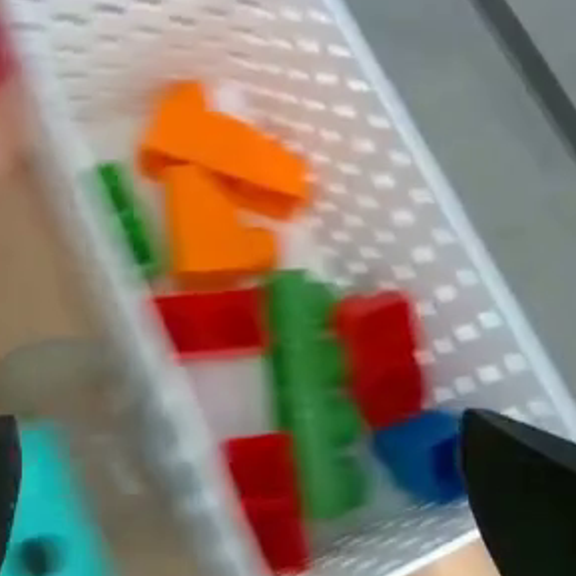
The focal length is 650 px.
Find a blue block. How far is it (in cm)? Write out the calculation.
Position in the image: (417, 445)
Opposite edges: (415, 416), (422, 500)
Apparent size = sqrt((422 - 415)**2 + (500 - 416)**2) = 84 px
Physical size ~ 4.0 cm
Distance = focal length * physical size / apparent size = 650 * 4.0 / 84 = 31.0 cm
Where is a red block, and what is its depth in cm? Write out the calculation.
Position in the image: (212, 321)
Opposite edges: (208, 291), (213, 352)
Apparent size = sqrt((213 - 208)**2 + (352 - 291)**2) = 61 px
Physical size ~ 3.2 cm
Distance = focal length * physical size / apparent size = 650 * 3.2 / 61 = 34.1 cm
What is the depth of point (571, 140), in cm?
145.2
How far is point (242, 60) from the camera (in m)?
0.389
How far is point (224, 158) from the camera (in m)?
0.359
